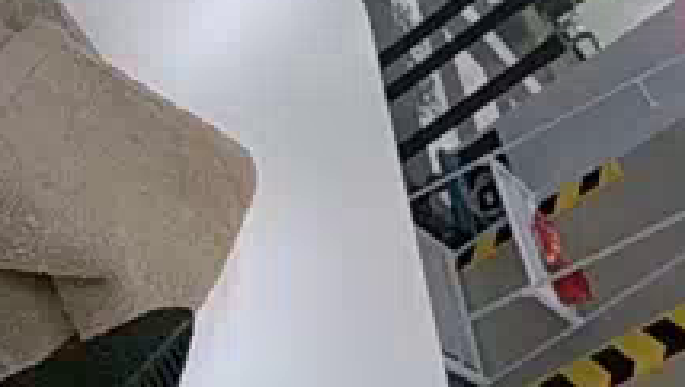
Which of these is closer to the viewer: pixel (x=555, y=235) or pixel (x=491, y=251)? That's pixel (x=555, y=235).
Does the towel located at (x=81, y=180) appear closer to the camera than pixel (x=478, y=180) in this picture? yes
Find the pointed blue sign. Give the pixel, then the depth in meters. I can't tell, because I don't see any pointed blue sign.
